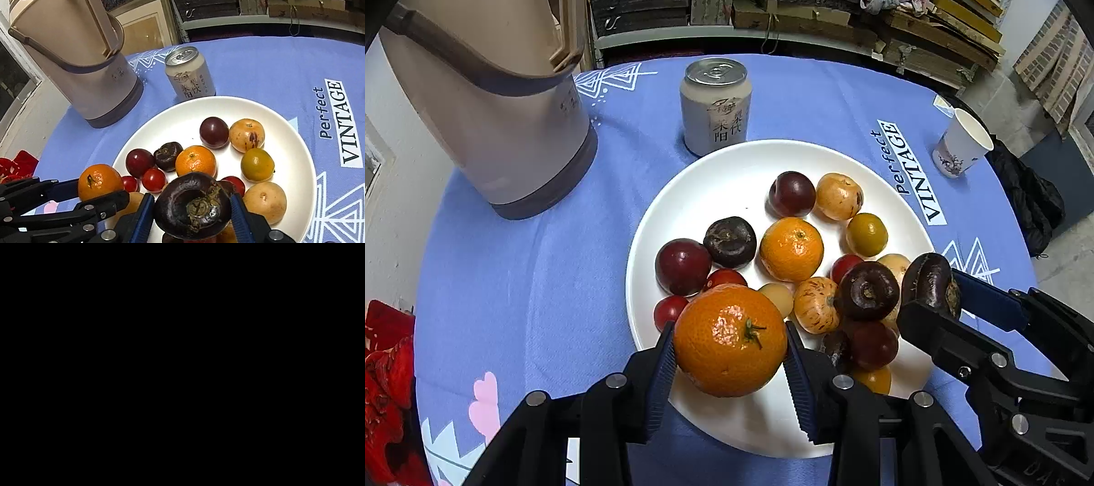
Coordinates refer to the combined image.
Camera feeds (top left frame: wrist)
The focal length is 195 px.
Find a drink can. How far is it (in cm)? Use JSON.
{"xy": [189, 75], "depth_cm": 26.4}
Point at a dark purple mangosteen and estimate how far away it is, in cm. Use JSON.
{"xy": [190, 206], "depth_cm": 11.0}
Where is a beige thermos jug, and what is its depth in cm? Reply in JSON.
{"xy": [73, 45], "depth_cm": 23.7}
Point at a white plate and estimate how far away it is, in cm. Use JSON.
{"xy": [296, 144], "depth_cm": 19.9}
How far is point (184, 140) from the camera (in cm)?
28.2
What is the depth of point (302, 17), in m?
0.76
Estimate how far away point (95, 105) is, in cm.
33.8
